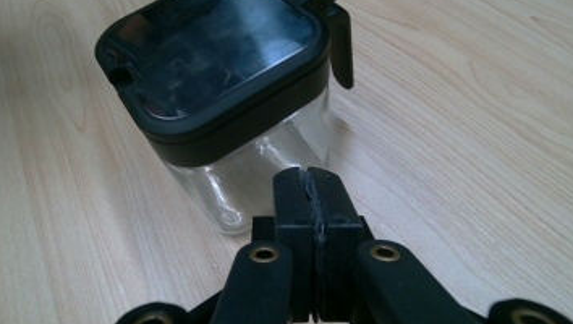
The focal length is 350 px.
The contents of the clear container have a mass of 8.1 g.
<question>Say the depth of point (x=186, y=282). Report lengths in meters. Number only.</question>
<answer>0.168</answer>
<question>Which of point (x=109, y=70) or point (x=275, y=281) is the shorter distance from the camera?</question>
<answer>point (x=275, y=281)</answer>
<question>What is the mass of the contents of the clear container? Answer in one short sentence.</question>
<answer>The contents have a mass of 8.1 g.</answer>
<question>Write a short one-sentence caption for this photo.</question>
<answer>A robot gripper reaches toward a clear jar with a black lid on a light wooden surface.</answer>
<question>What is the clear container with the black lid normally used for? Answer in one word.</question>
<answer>Storage</answer>
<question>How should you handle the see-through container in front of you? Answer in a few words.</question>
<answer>Grip it gently and keep it upright.</answer>
